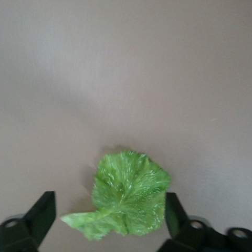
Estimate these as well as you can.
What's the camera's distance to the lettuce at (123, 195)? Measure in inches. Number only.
11.6
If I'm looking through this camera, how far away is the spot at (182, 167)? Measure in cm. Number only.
30.2
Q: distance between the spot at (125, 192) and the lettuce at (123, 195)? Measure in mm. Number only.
5
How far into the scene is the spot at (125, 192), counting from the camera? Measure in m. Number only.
0.296
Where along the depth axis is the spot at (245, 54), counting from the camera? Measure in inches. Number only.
11.4
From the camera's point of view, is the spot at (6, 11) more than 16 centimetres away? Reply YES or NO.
YES
